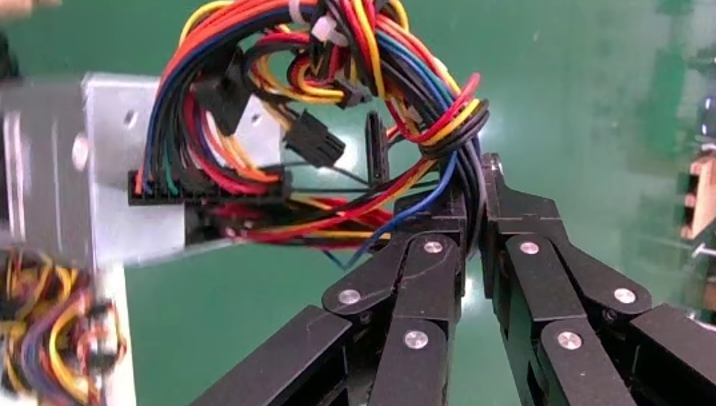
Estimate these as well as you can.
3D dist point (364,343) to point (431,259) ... 2.2 cm
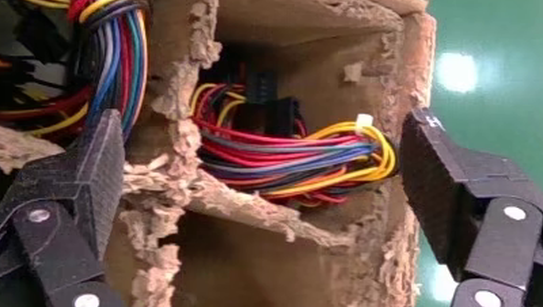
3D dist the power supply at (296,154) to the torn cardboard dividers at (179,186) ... 5.3 cm
